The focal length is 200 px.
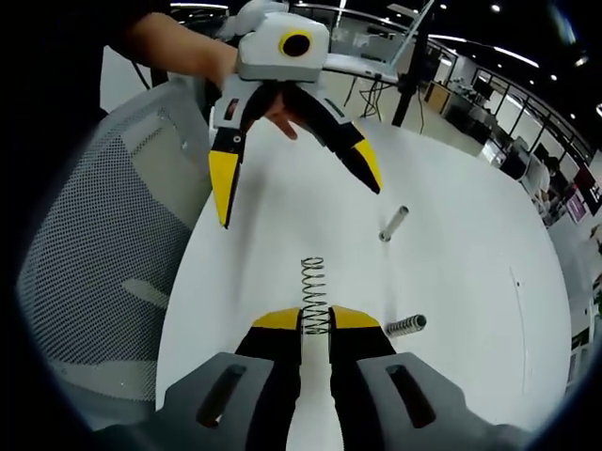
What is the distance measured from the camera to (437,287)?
0.701 feet

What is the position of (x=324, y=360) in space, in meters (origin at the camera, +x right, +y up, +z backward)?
(0.015, -0.130, -0.156)

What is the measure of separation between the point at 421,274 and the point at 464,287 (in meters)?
0.085

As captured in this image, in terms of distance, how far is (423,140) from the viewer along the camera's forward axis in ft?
1.605

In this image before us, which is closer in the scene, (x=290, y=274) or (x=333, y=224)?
(x=290, y=274)

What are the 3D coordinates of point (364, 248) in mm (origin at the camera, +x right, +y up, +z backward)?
(70, -32, -240)

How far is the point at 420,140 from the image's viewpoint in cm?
48.4

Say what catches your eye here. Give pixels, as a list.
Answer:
- grey mesh chair [104, 273]
- spring [312, 287]

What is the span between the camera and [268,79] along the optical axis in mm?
136

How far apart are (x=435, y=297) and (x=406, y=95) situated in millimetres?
606

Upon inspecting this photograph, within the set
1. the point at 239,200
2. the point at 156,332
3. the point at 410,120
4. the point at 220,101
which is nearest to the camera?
the point at 220,101

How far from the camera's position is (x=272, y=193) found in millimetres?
277

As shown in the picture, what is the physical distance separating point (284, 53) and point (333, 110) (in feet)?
0.223

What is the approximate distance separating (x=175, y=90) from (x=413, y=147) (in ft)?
1.738

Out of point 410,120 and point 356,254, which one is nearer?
point 356,254

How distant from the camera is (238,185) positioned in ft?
0.918

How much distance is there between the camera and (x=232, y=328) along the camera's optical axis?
0.165 meters

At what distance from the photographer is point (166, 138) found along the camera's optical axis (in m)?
0.201
